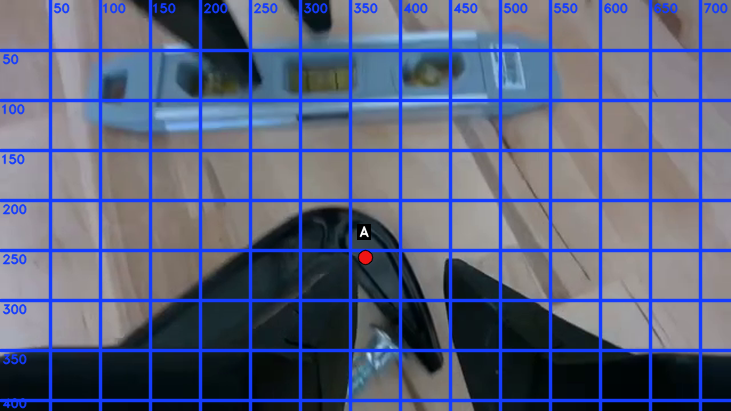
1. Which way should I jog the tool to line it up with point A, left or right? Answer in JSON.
{"result": "left"}
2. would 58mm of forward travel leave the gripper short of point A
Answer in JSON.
{"result": false}
